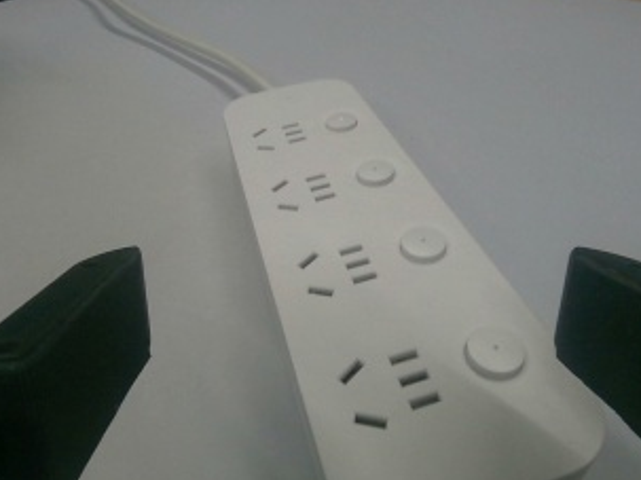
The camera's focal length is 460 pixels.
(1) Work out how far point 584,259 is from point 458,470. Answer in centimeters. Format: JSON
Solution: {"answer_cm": 5.1}
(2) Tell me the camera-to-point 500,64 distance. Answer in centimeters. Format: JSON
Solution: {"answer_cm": 30.5}
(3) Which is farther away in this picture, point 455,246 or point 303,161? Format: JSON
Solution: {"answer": "point 303,161"}
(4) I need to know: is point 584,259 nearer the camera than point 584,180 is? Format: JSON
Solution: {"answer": true}
